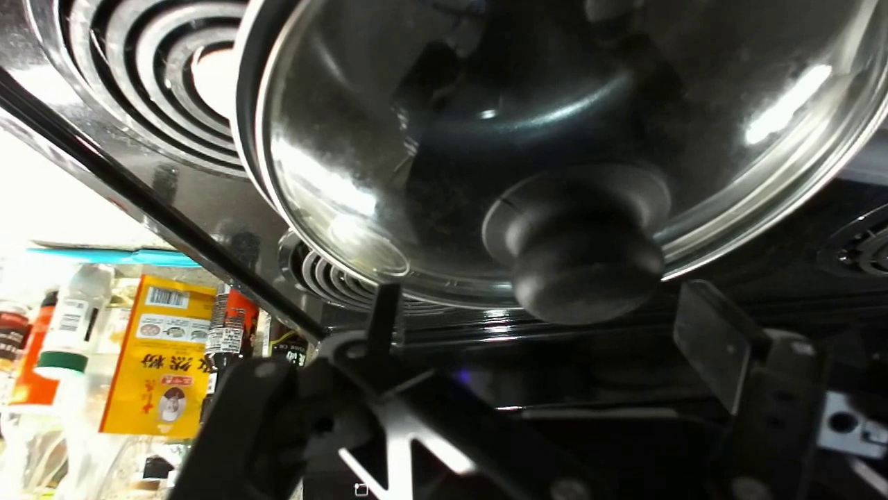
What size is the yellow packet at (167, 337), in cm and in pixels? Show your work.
True span ≈ 16.4 cm
Edge pixels: (147, 434), (179, 282)
Apparent span = √((179 - 147)² + (434 - 282)²) = 155 px
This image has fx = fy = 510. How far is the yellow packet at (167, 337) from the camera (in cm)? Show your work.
Distance from the camera = focal length × true span / apparent span = 510 × 16.4 / 155 = 54.0 cm
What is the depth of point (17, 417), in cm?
56.4
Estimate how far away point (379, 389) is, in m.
0.100
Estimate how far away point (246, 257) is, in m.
0.436
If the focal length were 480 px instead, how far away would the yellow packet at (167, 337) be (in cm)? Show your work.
Distance from the camera = focal length × true span / apparent span = 480 × 16.4 / 155 = 50.8 cm
